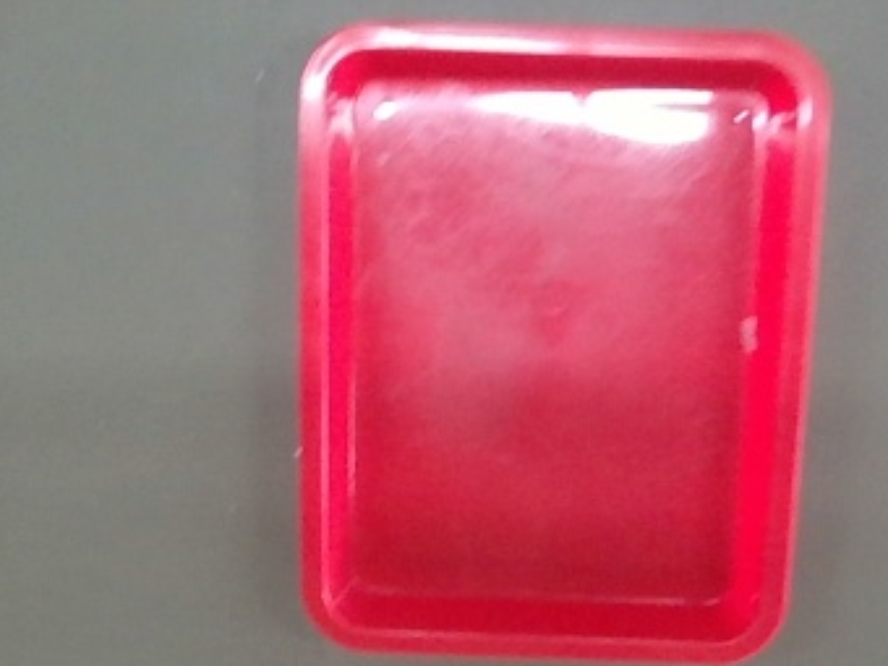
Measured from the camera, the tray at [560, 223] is 550 mm away.
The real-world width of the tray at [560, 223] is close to 270 mm.
